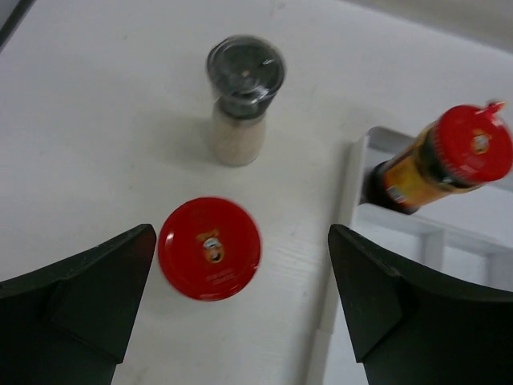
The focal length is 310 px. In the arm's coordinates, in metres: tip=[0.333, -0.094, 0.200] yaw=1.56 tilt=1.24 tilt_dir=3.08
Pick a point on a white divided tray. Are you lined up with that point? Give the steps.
White divided tray: pixel (460, 236)
Spot straight below the gripper: (230, 251)
Gap right in the image ≈ 0.253 m
Gap up in the image ≈ 0.039 m
Image right, in the arm's axes = (cos(yaw), sin(yaw)) = (cos(1.56), sin(1.56)) = (0.011, 1.000)
Image up, in the arm's axes = (-sin(yaw), cos(yaw)) = (-1.000, 0.011)
Move = gap right × image right + gap up × image up = 0.253 × (0.011, 1.000) + 0.039 × (-1.000, 0.011) = (-0.036, 0.253) m
Target = tip + move = (0.333, -0.094) + (-0.036, 0.253) = (0.297, 0.159) m
Distance to move = √((-0.036)² + 0.253²) = 0.256 m
Lined up (within 0.02 m)? 0.256 ≥ 0.02, so no
